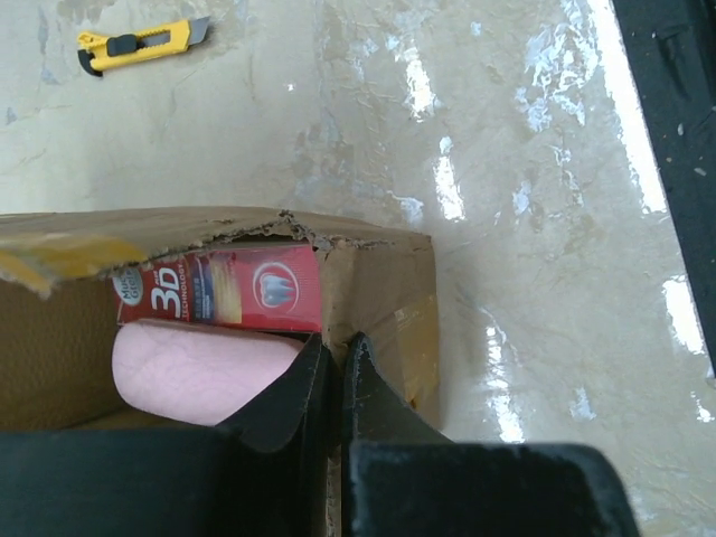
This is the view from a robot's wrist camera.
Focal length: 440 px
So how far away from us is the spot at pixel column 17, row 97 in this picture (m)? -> approx. 0.436 m
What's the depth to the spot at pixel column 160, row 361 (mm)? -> approx. 278 mm
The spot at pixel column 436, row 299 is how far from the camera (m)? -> approx. 0.289 m
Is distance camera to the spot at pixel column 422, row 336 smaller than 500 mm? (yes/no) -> yes
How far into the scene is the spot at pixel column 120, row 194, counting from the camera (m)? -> approx. 0.395 m
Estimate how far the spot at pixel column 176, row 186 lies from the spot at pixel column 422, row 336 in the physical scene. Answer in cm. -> approx. 25.4 cm
